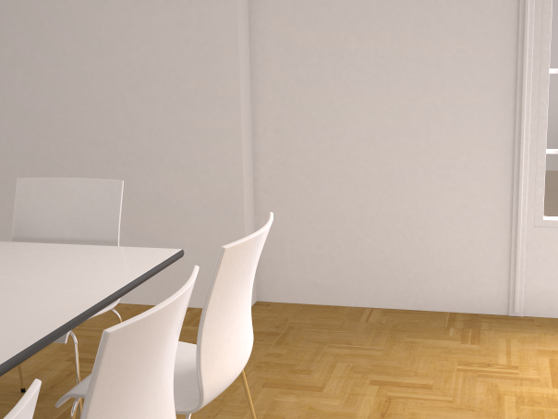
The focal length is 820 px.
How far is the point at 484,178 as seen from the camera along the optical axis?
14.1 ft

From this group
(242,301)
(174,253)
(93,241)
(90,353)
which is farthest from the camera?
(90,353)

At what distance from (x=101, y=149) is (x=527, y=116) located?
233 centimetres

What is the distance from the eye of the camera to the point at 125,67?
4.50m

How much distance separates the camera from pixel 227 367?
2.37m

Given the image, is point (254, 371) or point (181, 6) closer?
point (254, 371)

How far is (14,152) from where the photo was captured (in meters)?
4.78

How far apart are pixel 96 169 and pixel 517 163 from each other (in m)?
2.31

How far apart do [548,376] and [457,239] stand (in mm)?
1029

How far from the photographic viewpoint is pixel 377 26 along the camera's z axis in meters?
4.28

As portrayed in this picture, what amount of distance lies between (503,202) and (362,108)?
894 millimetres

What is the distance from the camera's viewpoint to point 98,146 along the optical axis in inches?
183

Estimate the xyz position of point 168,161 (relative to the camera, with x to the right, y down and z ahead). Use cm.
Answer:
(-61, -26, 454)

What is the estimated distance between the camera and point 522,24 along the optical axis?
4.08 meters

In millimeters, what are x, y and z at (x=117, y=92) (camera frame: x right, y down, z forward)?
(-885, -640, 4542)

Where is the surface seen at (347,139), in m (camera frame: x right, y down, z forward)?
(0.37, -0.38, 4.44)

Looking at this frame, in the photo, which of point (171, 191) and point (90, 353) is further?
point (171, 191)

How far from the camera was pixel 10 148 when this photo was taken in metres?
4.78

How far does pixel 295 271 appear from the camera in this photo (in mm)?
4666

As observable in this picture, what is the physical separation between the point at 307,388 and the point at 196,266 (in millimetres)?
1715

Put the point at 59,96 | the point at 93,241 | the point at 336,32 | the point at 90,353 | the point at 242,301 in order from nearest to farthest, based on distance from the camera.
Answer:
the point at 242,301
the point at 93,241
the point at 90,353
the point at 336,32
the point at 59,96

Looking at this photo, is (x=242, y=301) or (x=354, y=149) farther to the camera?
(x=354, y=149)

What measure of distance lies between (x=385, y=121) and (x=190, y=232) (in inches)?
48.8
